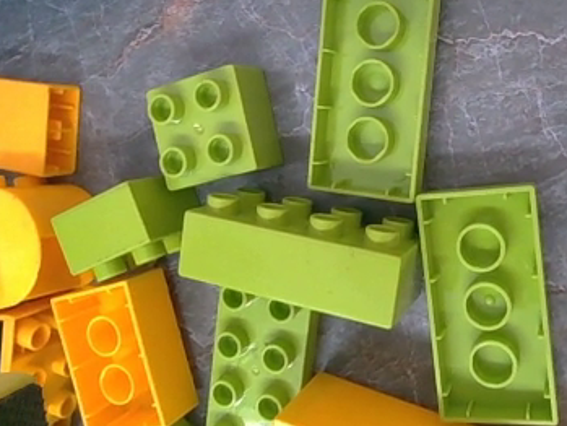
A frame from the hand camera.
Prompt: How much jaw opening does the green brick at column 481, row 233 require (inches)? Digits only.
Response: 1.2

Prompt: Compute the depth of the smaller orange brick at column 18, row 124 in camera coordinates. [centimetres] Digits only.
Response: 21.6

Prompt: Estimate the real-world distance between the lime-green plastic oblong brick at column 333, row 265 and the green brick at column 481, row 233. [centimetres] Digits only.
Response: 4.2

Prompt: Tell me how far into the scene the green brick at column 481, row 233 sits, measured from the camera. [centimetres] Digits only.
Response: 17.4

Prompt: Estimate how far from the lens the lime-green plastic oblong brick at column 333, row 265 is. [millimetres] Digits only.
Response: 165

